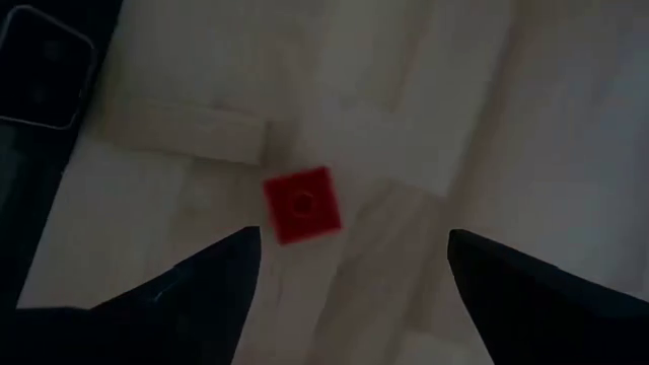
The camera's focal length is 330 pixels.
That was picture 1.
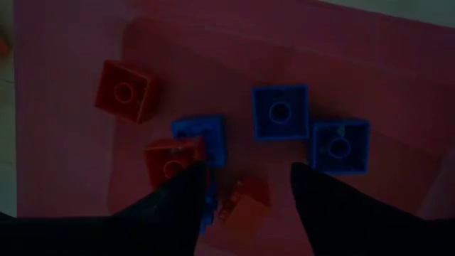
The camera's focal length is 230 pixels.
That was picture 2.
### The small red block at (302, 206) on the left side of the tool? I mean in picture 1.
Yes.

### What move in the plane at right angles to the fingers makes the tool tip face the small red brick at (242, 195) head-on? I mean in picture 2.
Translate 0.3 cm to the left and 3.3 cm down.

